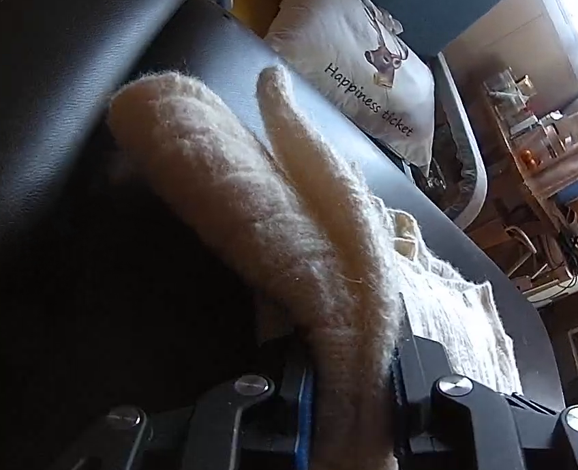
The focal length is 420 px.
Note to self: check how much farther the spot at column 390, row 117 is from the camera than the spot at column 170, row 231. Use cm. Round it. Answer: Approximately 65 cm.
Find the depth of the spot at column 245, row 174. Use cm. Round it. Answer: I'd say 11 cm.
Distance from camera to the spot at column 197, row 260: does it exceed 10 cm? True or false? Answer: True.
distance camera the spot at column 59, row 187
Use cm. Round it. Answer: Close to 18 cm.
depth of the spot at column 341, row 219
Use cm. Round it. Answer: The spot at column 341, row 219 sits about 11 cm away.
Estimate the distance from the camera to the spot at column 509, row 147. Use cm. Round it. Answer: It's about 120 cm away.
How far is the spot at column 197, row 260 from the spot at column 170, row 231, in cm? Round it. Answer: roughly 2 cm
